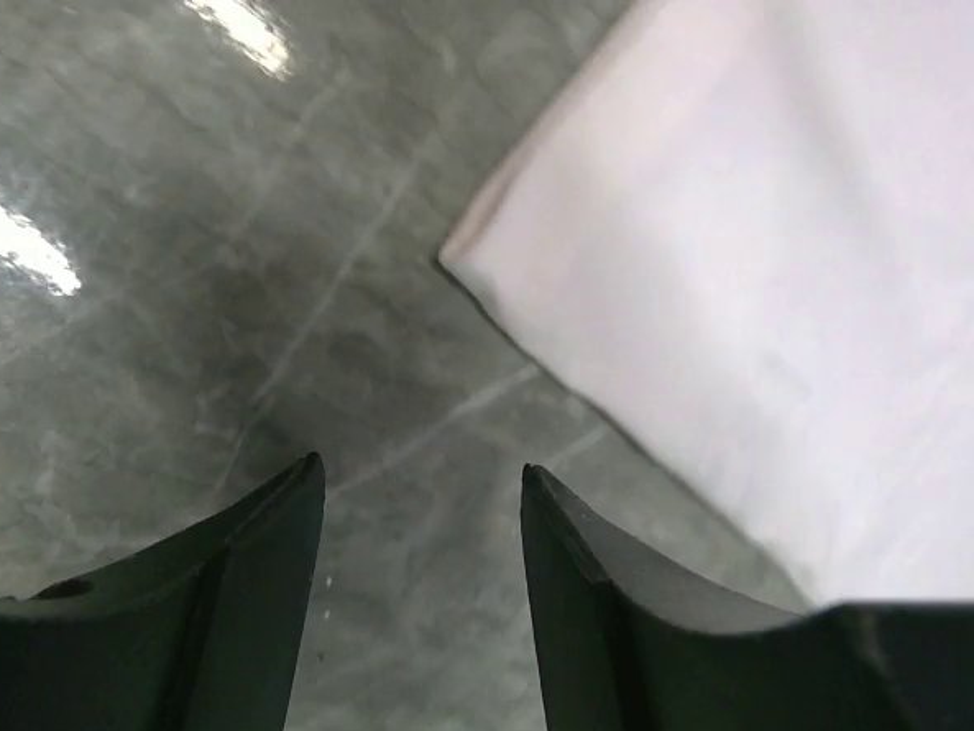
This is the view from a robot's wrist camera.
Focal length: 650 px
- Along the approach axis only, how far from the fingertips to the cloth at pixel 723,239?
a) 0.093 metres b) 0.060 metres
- b
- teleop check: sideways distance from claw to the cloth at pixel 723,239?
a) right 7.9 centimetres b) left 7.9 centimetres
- a
